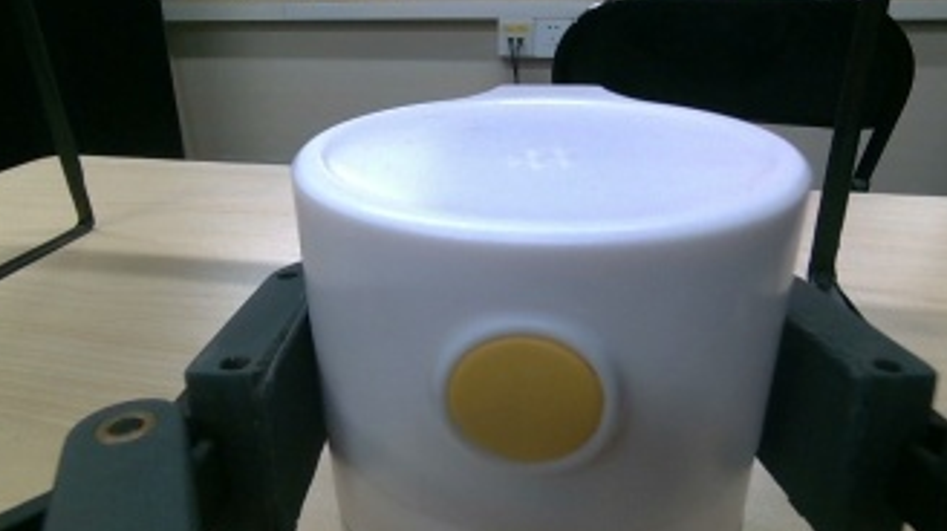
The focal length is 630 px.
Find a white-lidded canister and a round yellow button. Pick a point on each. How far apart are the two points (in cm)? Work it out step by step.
White-lidded canister: pixel (547, 226), depth ≈ 5.6 cm
Round yellow button: pixel (526, 396), depth ≈ 6.0 cm
Gap across the image ≈ 1.6 cm
Depth gap = 6.0 - 5.6 = 0.4 cm
Distance = √(gap across the image² + depth gap²) = √(1.6² + 0.4²) = 1.6 cm
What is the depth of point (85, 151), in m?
1.374
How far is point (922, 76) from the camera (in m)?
1.325
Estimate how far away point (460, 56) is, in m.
1.492
